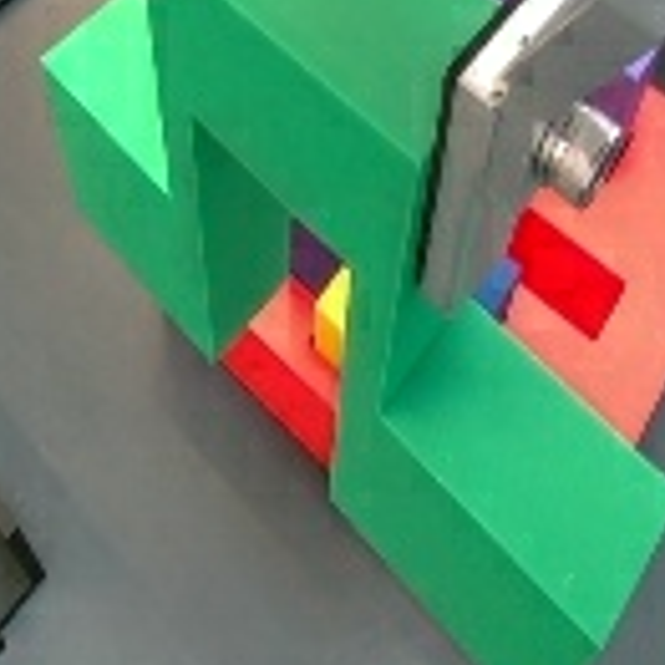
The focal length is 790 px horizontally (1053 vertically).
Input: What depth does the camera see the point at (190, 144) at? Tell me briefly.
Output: Looks like 16.6 cm.
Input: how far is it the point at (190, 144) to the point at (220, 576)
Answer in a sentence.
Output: That's roughly 24.6 cm.
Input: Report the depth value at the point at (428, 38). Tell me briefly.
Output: 13.1 cm or so.
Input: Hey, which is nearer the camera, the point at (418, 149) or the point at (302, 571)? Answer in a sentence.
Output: That's the point at (418, 149).
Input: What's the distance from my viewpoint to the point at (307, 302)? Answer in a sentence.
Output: It's about 38.0 cm away.
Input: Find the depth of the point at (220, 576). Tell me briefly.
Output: Depth: 38.1 cm.
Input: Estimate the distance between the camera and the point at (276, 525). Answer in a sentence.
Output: It's 39.2 cm away.
